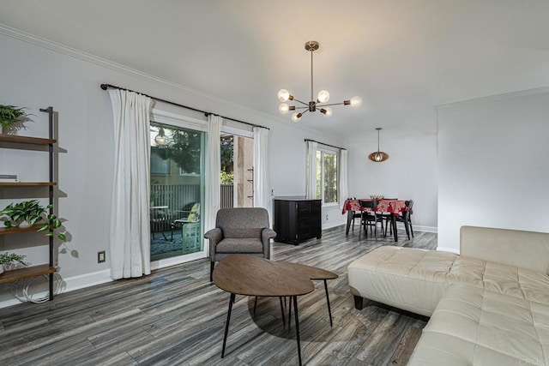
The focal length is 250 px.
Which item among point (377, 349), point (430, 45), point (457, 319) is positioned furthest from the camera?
point (430, 45)

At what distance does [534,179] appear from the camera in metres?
3.93

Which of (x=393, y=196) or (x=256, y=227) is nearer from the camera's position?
(x=256, y=227)

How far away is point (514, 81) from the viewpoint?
11.8ft

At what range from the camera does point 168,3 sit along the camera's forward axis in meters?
2.11

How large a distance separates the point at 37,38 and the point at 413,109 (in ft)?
18.3

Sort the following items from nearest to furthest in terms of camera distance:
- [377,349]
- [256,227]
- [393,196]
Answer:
1. [377,349]
2. [256,227]
3. [393,196]

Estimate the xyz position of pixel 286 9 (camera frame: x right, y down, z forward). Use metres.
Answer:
(0.10, -1.45, 2.13)

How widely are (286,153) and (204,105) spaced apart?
2.26 m

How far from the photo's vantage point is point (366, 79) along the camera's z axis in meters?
3.53

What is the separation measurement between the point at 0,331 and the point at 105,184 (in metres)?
1.59

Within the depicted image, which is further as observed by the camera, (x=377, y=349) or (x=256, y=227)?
(x=256, y=227)

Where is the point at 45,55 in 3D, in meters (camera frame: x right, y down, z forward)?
(-2.44, -1.36, 2.71)

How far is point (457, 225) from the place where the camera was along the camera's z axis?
449cm

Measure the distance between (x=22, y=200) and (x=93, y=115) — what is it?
1151 millimetres

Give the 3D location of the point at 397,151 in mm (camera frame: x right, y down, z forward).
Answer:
(3566, -920, 7363)

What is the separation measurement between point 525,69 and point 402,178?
4.28 metres

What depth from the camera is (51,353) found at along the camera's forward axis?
5.94 feet

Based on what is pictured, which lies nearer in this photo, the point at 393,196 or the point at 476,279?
the point at 476,279

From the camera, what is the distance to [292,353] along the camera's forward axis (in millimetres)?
1789

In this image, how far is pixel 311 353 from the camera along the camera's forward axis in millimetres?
1787

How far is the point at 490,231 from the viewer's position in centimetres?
262

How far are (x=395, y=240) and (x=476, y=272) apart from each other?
352 cm
